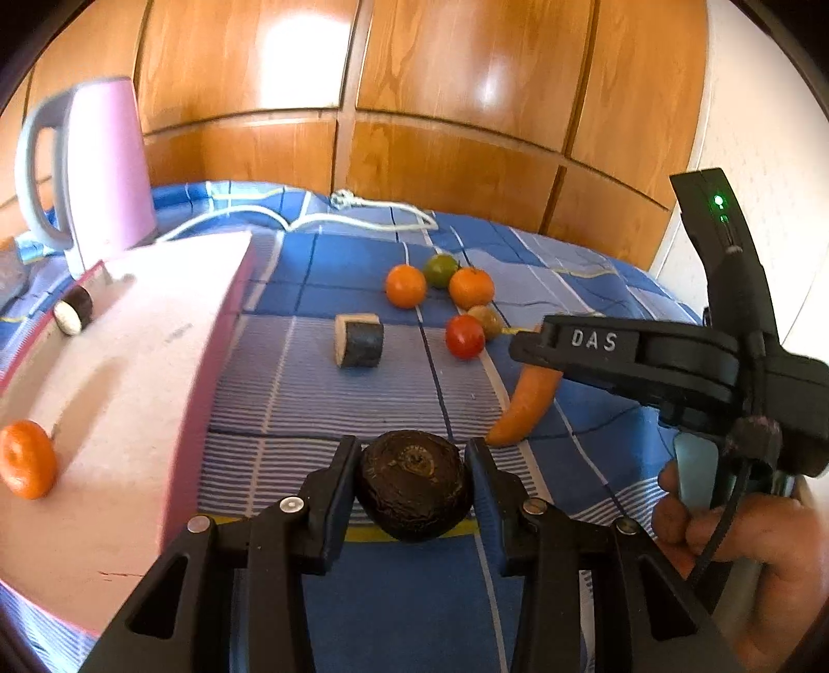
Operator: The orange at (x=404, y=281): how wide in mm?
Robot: Just about 33 mm.
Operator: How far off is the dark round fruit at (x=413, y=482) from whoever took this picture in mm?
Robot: Roughly 94 mm from the viewpoint.
